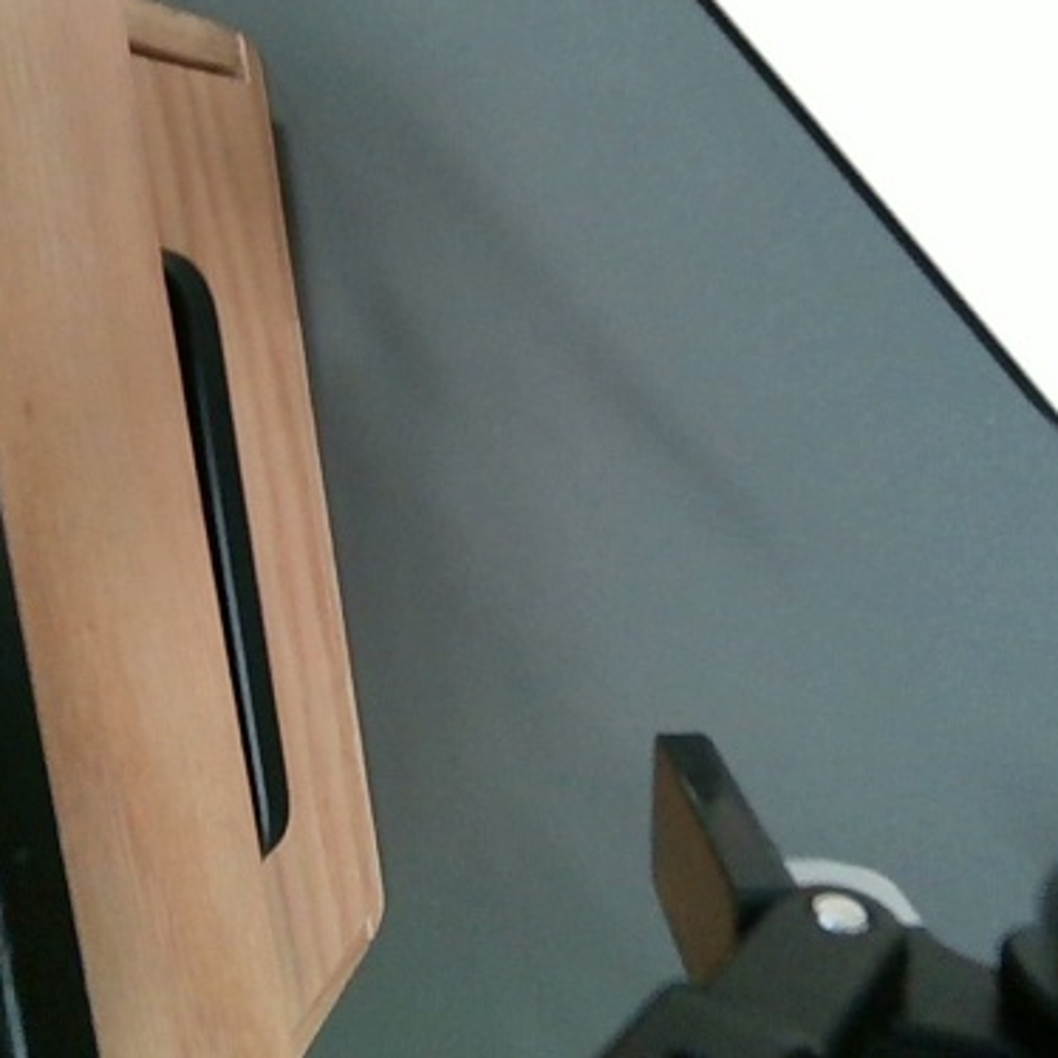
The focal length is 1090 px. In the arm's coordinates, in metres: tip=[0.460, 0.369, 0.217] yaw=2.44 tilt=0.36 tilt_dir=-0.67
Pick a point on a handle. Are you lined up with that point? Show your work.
Handle: pixel (190, 301)
Where the gripper would land: (610, 441)
Offset right in the image ~ -0.085 m
Offset up in the image ~ 0.056 m
Image right, in the arm's axes = (cos(yaw), sin(yaw)) = (cos(2.44), sin(2.44)) = (-0.764, 0.645)
Image up, in the arm's axes = (-sin(yaw), cos(yaw)) = (-0.645, -0.764)
Move = offset right * image right + offset up * image up = -0.085 * (-0.764, 0.645) + 0.056 * (-0.645, -0.764) = (0.029, -0.098) m
Target = tip + move = (0.460, 0.369) + (0.029, -0.098) = (0.489, 0.271) m
Length of the move = sqrt(0.029**2 + (-0.098)**2) = 0.102 m
Lined up (within 0.02 m)? 0.102 >= 0.02, so no
